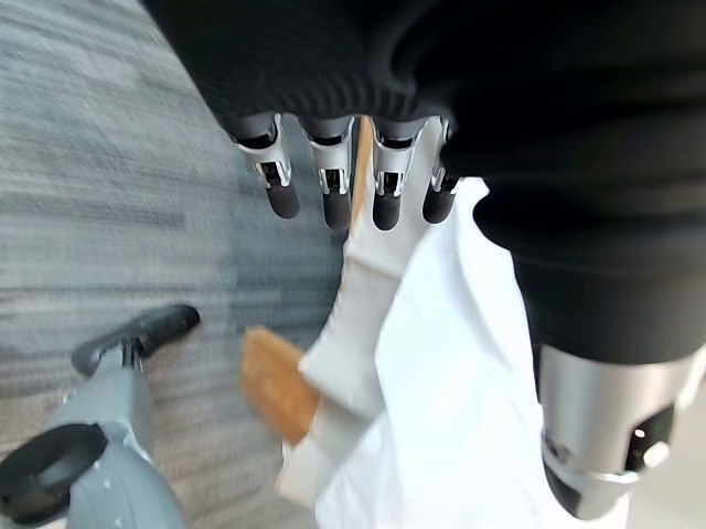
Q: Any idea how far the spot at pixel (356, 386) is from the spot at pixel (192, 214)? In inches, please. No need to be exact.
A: 15 in
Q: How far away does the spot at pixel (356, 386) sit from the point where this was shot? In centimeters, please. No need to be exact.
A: 40 cm
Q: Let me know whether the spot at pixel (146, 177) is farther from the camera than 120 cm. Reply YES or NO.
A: NO
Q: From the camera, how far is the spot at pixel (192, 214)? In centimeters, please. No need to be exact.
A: 56 cm
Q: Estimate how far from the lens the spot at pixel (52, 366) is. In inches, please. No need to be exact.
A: 20 in
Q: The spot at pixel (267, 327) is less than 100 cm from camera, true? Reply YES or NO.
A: YES
